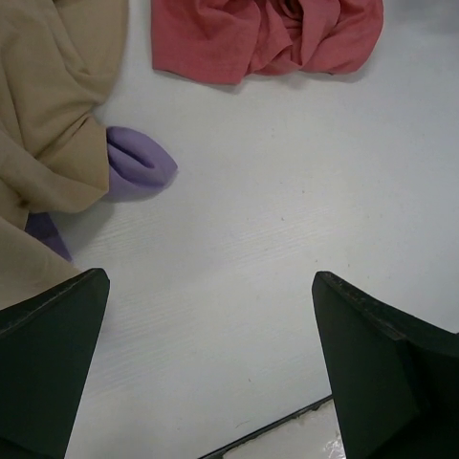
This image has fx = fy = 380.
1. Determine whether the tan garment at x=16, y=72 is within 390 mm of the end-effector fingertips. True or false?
true
